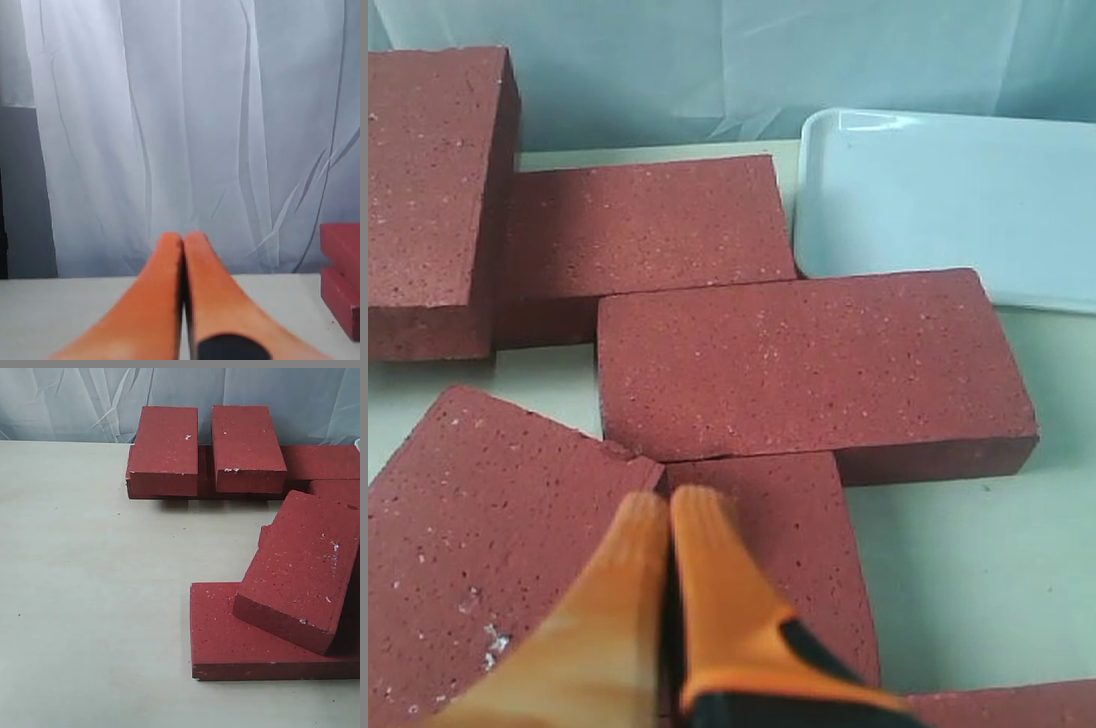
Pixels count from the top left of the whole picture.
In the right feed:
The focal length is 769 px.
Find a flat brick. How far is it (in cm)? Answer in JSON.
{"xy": [814, 376], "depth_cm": 43.4}
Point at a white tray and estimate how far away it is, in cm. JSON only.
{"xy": [984, 202], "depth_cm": 57.8}
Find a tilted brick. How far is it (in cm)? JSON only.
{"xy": [437, 580], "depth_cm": 32.4}
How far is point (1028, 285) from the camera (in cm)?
53.0
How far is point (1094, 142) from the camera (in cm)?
60.9
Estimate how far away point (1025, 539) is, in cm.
42.9
